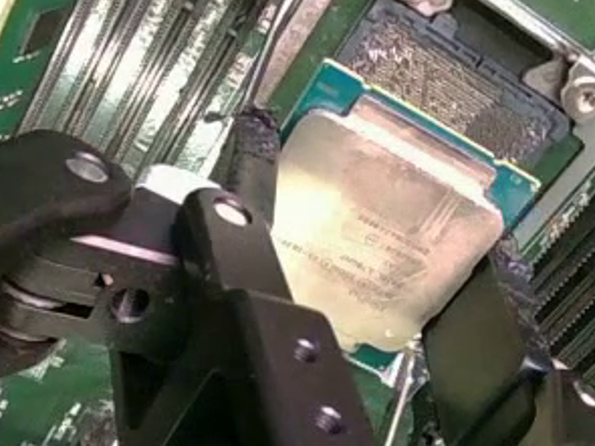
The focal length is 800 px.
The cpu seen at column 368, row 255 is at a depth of 15cm.
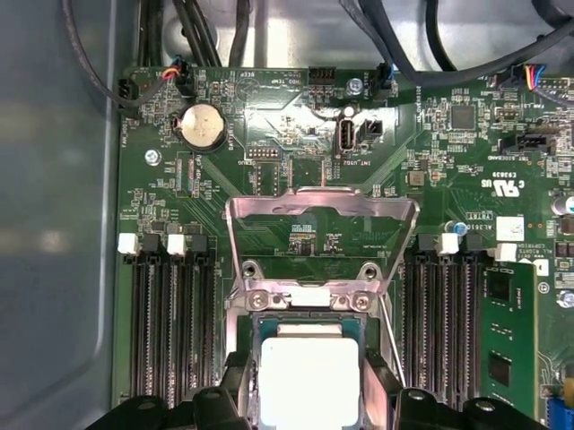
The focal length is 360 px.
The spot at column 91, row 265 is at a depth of 15cm.
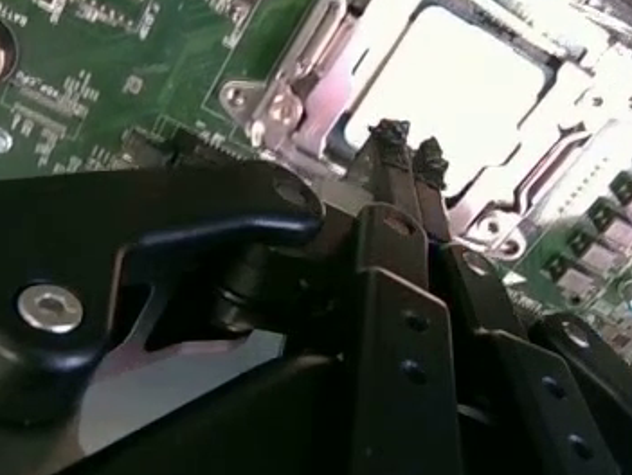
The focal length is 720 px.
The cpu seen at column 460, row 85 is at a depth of 18cm.
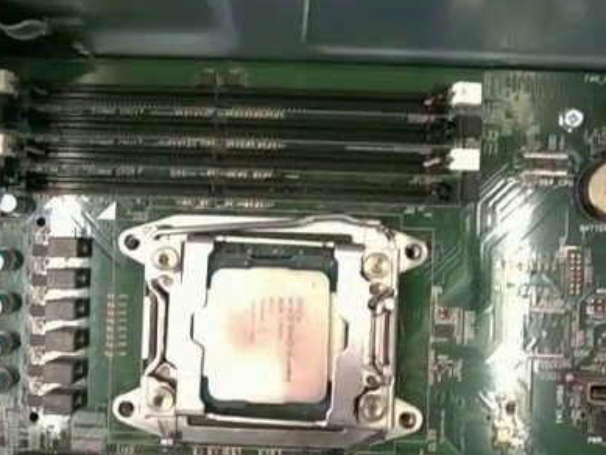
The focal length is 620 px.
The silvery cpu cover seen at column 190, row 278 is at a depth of 20cm.
